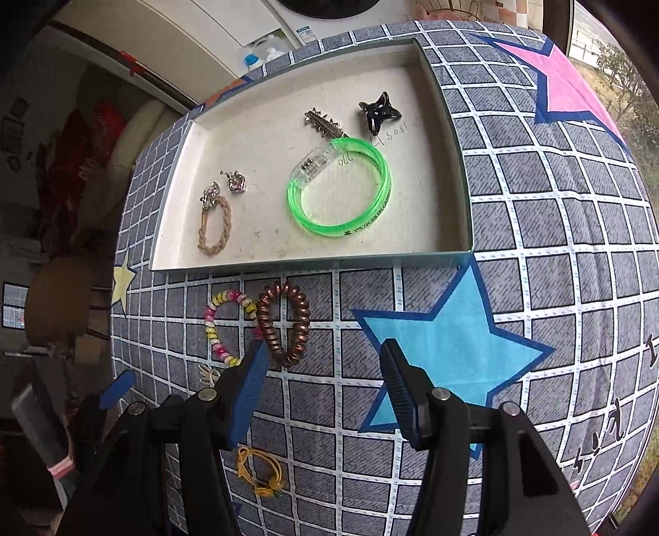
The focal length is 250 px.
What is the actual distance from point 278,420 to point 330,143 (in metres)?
0.220

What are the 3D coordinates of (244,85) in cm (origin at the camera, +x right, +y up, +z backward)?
(-11.1, 27.7, -26.7)

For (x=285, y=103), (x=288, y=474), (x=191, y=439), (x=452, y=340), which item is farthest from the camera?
(x=285, y=103)

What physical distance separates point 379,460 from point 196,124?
0.414m

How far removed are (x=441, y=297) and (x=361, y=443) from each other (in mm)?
114

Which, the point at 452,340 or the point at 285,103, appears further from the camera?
the point at 285,103

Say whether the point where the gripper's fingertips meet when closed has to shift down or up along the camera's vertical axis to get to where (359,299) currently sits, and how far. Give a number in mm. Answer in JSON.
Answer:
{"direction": "up", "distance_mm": 24}

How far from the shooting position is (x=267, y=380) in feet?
0.618

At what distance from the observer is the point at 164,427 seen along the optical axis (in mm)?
63

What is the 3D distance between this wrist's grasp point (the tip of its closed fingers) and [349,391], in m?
0.052

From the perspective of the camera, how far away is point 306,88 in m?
0.215

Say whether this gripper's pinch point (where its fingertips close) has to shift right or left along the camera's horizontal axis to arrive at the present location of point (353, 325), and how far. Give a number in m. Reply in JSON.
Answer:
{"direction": "right", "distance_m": 0.019}

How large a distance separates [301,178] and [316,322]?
10.8cm

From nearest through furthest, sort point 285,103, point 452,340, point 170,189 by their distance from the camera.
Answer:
point 452,340
point 285,103
point 170,189

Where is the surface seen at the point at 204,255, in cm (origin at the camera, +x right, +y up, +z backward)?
(-11.9, 2.7, -23.5)

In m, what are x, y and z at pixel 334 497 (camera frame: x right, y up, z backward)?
(0.009, -0.175, -0.150)

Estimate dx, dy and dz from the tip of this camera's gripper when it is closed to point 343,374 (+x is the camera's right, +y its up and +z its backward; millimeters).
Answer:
(13, -27, -35)

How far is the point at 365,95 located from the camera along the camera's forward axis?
0.603 ft

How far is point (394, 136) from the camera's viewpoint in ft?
0.547

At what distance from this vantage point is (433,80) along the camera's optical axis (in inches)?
5.14

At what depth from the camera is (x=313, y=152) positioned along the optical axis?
17.6 centimetres

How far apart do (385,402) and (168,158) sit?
0.446m

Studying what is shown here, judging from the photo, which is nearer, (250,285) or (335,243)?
(335,243)

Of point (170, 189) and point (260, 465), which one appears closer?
point (260, 465)

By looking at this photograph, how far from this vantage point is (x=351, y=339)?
16.6cm

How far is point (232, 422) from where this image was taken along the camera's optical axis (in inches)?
2.66

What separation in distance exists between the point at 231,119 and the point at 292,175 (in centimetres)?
17.6
